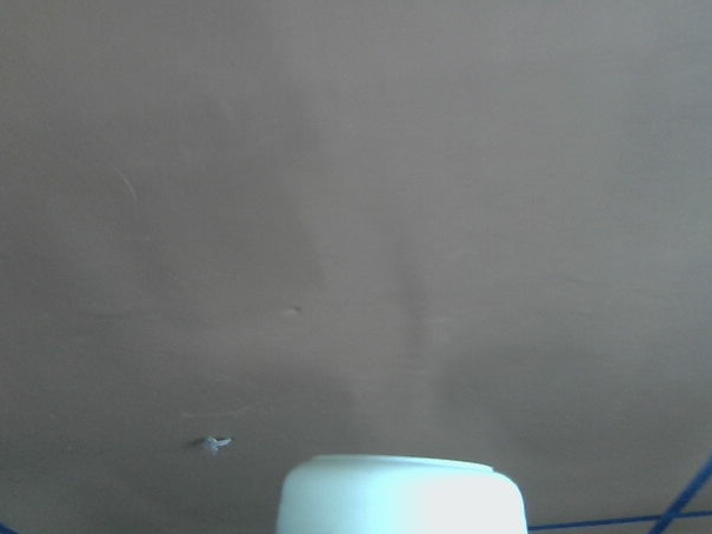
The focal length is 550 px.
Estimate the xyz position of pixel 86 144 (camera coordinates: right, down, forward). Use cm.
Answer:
(-6.6, -3.0, 13.3)

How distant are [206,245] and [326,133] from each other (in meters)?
0.052

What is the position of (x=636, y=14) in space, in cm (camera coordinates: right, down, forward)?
(6.0, -5.4, 11.6)

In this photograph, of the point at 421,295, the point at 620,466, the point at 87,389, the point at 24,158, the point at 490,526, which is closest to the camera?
the point at 490,526

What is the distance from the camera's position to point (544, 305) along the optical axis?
0.616 ft

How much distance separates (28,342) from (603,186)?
19.2 centimetres

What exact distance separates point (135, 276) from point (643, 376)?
0.198 metres

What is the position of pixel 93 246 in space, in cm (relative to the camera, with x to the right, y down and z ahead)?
(-7.6, -0.6, 15.8)

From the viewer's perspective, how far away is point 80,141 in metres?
0.133

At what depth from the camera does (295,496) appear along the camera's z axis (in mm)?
117

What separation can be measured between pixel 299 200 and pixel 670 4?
0.315ft

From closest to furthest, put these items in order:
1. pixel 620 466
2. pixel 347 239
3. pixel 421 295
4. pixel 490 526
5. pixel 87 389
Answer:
1. pixel 490 526
2. pixel 347 239
3. pixel 421 295
4. pixel 87 389
5. pixel 620 466

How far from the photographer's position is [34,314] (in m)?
0.179

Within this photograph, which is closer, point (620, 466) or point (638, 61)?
point (638, 61)

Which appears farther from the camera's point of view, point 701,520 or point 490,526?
point 701,520

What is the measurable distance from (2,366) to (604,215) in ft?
0.692

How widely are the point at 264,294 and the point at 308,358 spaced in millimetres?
38

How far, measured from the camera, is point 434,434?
0.827 ft

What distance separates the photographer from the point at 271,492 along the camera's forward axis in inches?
11.37

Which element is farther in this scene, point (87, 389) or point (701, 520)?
point (701, 520)

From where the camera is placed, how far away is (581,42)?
4.75 inches

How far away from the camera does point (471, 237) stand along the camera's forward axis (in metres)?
0.163

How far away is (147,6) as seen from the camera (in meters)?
0.110
